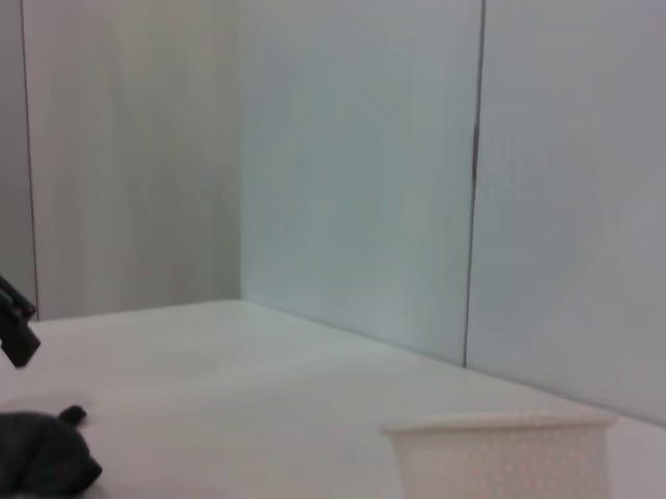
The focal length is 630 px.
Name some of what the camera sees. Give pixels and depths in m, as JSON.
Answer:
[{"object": "rag", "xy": [41, 457], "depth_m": 0.334}]

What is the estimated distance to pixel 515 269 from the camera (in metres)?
0.53

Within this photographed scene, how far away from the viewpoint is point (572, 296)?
0.49 meters

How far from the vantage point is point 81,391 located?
20.17 inches

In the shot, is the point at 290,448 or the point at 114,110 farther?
the point at 114,110

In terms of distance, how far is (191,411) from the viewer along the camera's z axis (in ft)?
1.55

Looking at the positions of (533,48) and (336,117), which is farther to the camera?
(336,117)

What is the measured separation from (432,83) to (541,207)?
0.16 metres

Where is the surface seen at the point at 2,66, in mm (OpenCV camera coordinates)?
(-784, -432, 1477)

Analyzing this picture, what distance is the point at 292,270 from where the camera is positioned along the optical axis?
0.76 metres

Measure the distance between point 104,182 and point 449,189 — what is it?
1.00 meters

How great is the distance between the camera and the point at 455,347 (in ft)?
1.91

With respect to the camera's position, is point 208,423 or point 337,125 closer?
point 208,423

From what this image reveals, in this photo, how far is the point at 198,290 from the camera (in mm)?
1230

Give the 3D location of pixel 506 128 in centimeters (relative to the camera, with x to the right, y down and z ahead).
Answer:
(13.7, -10.1, 52.1)

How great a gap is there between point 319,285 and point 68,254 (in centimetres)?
97.6

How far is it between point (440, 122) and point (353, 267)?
187 mm

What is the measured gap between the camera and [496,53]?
523 mm
